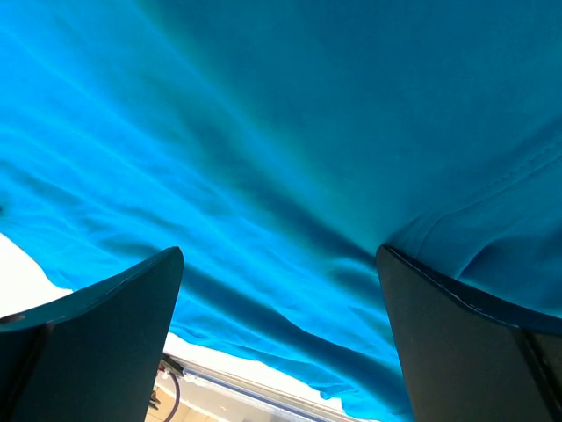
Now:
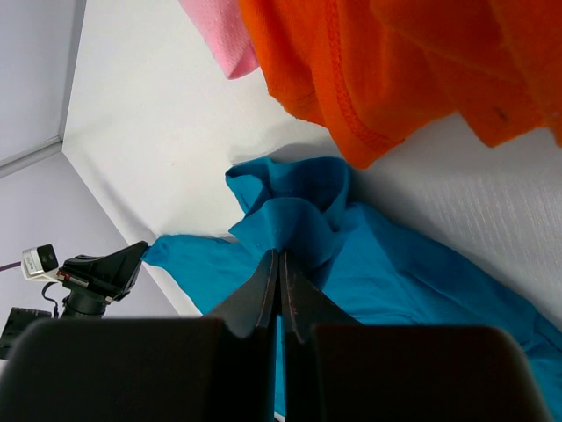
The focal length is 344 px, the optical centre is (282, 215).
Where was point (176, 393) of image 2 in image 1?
on the gripper
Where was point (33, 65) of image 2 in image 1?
out of view
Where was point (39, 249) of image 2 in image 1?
out of view
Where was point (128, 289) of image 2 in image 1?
out of view
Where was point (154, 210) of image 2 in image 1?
out of view
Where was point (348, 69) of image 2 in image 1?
moved
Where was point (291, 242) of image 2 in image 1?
moved
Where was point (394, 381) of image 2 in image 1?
on the gripper
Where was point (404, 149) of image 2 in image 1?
out of view
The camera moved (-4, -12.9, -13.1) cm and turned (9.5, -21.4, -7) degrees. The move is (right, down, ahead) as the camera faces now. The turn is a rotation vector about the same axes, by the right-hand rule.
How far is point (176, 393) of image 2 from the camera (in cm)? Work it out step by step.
Same point in image 1: it moves with the camera, so can't triangulate
Depth by eye: about 2.9 cm
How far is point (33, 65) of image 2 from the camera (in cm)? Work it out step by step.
Same point in image 1: out of view, so can't triangulate
Depth by eye: about 40.2 cm
